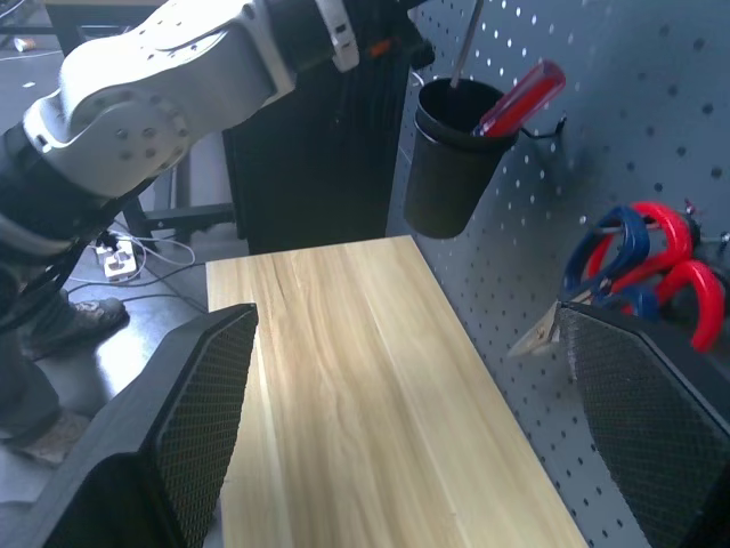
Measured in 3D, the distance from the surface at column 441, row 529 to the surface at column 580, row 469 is 124 mm.
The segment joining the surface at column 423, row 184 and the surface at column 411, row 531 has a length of 286 mm.
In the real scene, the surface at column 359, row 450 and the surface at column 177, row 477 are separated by 383 mm, point to point.
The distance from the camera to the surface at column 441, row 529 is 373 mm.
